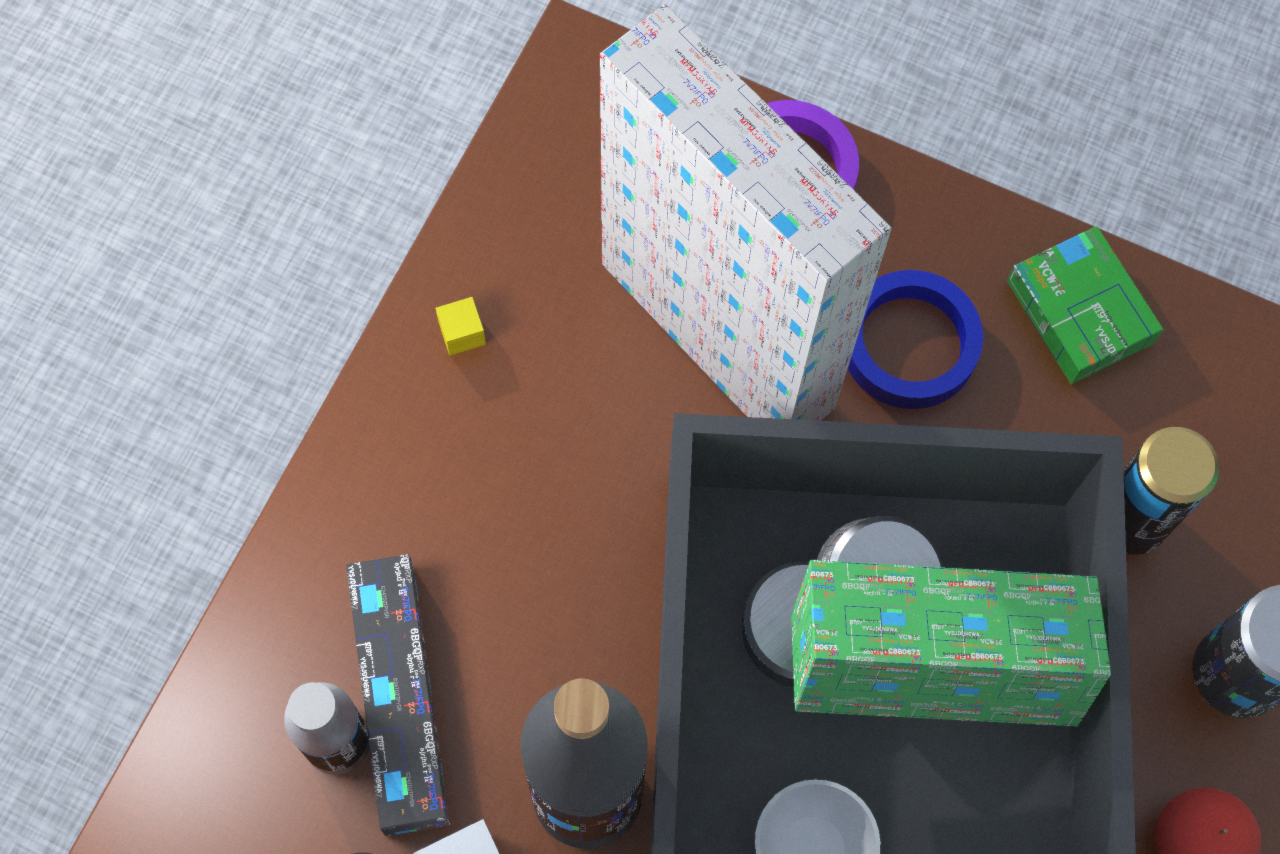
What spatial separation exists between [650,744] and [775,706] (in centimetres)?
9.1

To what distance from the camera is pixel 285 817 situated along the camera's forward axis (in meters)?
1.350

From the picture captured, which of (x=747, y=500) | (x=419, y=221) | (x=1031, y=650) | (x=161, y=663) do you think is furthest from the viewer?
(x=419, y=221)

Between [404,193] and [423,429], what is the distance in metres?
0.951

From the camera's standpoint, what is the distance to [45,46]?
240.4 cm

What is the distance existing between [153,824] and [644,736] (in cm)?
38.3

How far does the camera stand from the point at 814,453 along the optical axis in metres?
1.347

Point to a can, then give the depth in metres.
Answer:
[1165,485], 1.297 metres

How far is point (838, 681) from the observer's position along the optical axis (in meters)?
1.244

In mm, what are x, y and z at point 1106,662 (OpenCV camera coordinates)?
(292, 147, 1239)

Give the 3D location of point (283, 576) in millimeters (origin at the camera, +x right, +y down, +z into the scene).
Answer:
(-253, 106, 1406)

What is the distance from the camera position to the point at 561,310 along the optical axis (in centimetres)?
147.7

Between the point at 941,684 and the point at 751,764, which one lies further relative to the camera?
the point at 751,764

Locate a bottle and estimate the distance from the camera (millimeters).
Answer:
(326, 728), 1258 millimeters

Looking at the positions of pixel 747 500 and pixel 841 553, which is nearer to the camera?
pixel 841 553

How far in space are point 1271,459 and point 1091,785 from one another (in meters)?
0.304

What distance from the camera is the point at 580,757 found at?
3.711 ft

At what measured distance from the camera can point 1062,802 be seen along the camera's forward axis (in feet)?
4.455

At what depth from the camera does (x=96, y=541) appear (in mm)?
2199
